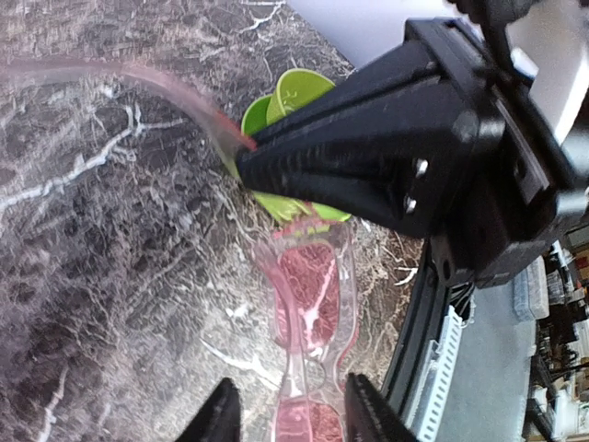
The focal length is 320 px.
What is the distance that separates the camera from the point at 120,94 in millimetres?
236

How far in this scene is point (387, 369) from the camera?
0.294 meters

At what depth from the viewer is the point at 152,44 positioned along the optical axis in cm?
27.3

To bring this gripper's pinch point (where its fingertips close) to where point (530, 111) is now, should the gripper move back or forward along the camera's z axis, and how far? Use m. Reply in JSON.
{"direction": "back", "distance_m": 0.020}

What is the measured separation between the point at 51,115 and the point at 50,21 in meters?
0.128

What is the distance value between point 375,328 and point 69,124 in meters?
0.338

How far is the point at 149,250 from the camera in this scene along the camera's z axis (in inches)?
8.28

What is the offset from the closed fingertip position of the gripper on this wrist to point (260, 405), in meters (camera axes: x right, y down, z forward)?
(-0.022, 0.085, 0.119)

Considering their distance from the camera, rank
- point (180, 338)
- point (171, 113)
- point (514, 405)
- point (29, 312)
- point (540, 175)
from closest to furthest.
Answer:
point (540, 175), point (29, 312), point (180, 338), point (171, 113), point (514, 405)

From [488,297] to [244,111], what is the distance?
0.509 meters

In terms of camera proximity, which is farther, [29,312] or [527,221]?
[29,312]

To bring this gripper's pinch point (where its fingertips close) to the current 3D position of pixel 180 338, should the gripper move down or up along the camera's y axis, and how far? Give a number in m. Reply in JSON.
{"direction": "down", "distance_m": 0.026}

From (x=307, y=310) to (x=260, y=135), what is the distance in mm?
190

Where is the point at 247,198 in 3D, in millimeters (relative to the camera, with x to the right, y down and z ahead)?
(-34, -21, 273)

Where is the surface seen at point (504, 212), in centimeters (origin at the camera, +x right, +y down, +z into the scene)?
(6.4, -0.3, 7.7)

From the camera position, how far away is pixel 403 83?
0.295ft

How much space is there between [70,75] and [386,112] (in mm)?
270

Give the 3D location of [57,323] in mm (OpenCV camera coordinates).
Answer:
(-145, 64, 156)

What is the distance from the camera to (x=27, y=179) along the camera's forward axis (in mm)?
171

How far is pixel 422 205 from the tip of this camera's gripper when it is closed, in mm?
76

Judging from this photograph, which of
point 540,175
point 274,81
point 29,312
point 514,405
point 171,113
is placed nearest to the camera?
point 540,175

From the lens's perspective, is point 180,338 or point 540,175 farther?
point 180,338

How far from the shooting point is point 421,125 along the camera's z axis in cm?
7.9

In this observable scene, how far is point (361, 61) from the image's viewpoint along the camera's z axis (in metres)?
0.531

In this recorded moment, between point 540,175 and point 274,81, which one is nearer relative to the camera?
point 540,175

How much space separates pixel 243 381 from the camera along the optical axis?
0.212m

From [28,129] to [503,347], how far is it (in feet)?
2.433
